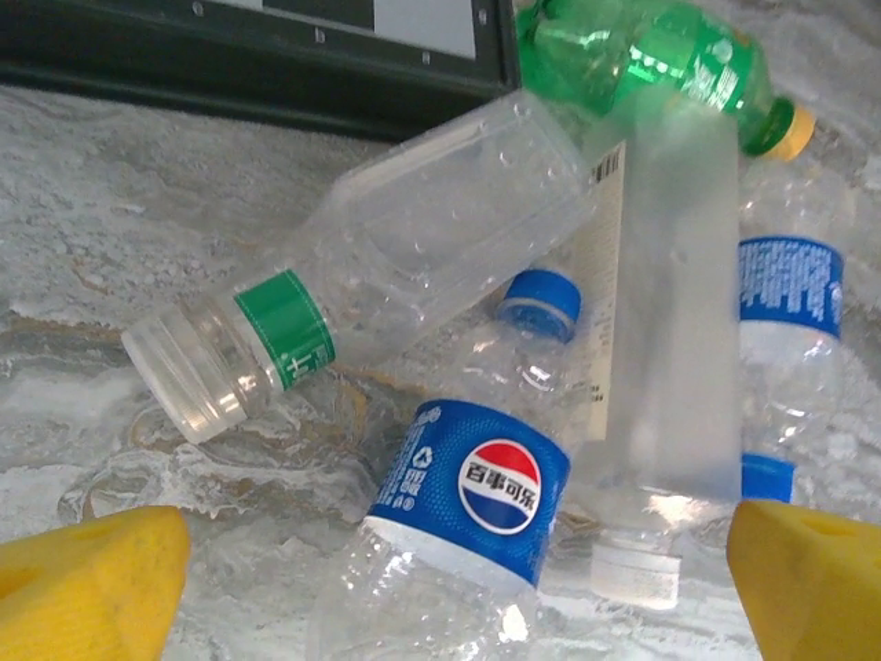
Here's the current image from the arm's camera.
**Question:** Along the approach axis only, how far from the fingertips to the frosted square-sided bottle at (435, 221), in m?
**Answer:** 0.100 m

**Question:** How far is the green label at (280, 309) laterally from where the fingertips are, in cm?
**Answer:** Left: 5.0 cm

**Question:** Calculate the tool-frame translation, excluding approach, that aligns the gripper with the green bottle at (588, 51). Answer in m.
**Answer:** Right: 0.058 m, up: 0.081 m

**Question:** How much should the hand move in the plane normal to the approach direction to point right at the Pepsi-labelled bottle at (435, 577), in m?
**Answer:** Left: 0.005 m, down: 0.050 m

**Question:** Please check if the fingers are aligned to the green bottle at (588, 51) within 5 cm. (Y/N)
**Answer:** N

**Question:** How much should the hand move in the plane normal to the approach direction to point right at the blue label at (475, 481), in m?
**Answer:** Right: 0.006 m, down: 0.034 m

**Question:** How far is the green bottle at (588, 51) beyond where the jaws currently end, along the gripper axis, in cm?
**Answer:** 19.6 cm

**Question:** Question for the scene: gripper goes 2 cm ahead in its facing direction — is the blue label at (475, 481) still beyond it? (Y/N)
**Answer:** Y

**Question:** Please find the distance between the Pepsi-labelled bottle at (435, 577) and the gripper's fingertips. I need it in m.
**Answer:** 0.060 m

